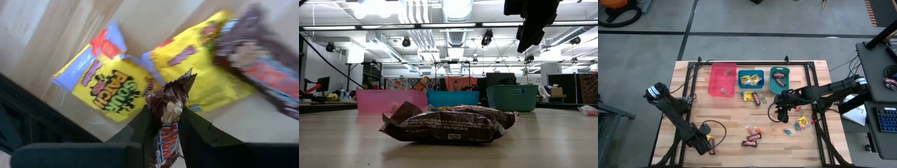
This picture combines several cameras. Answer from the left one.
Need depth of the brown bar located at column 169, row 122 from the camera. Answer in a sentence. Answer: The distance between the lens and the brown bar located at column 169, row 122 is 9.1 cm.
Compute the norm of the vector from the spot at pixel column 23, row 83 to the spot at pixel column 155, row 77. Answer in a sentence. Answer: As the crow flies, the spot at pixel column 23, row 83 to the spot at pixel column 155, row 77 is 13.8 cm.
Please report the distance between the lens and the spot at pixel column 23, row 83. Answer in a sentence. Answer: The spot at pixel column 23, row 83 has a depth from the camera of 15.5 cm.
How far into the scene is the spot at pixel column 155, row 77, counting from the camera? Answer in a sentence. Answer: The spot at pixel column 155, row 77 has a depth from the camera of 13.0 cm.
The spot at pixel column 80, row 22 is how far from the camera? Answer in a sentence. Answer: The distance between the camera and the spot at pixel column 80, row 22 comes out to 12.5 cm.
